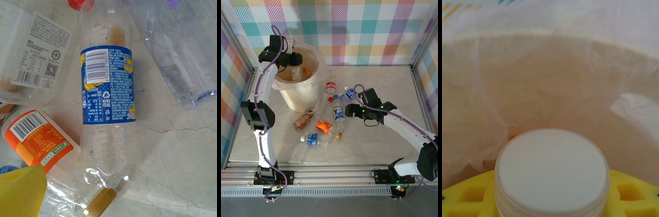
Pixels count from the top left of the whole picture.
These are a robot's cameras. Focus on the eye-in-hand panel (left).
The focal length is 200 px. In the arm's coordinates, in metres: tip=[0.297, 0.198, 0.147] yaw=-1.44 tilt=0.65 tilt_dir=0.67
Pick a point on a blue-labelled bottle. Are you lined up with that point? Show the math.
Blue-labelled bottle: at (108, 86)
Spot straight below the gripper: (177, 142)
Gap right in the image: about -0.055 m
Gap up in the image: about 0.059 m
Image right, in the arm's axes = (cos(yaw), sin(yaw)) = (cos(-1.44), sin(-1.44)) = (0.130, -0.991)
Image up, in the arm's axes = (-sin(yaw), cos(yaw)) = (0.991, 0.130)
Move = gap right * image right + gap up * image up = -0.055 * (0.130, -0.991) + 0.059 * (0.991, 0.130) = (0.051, 0.062) m
Target = tip + move = (0.297, 0.198) + (0.051, 0.062) = (0.348, 0.260) m
Length of the move = sqrt(0.051^2 + 0.062^2) = 0.080 m
Lined up (within 0.02 m)? 0.080 >= 0.02, so no
